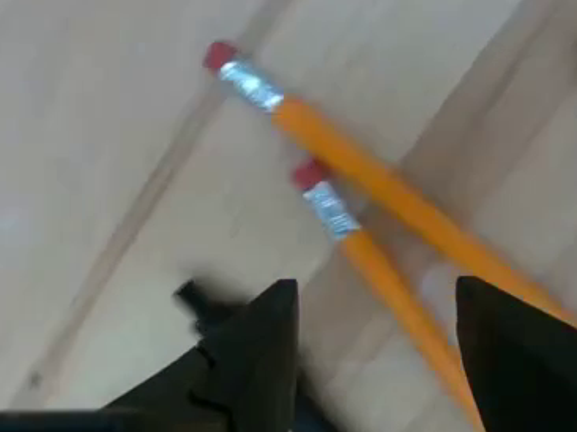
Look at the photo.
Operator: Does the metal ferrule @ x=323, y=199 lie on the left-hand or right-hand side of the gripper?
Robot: left
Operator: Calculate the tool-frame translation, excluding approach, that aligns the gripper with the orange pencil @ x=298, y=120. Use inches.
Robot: 0.7 in left, 1.3 in up
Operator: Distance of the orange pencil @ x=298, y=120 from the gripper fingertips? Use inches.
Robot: 1.7 in
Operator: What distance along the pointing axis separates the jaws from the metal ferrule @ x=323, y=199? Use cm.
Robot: 2.4 cm
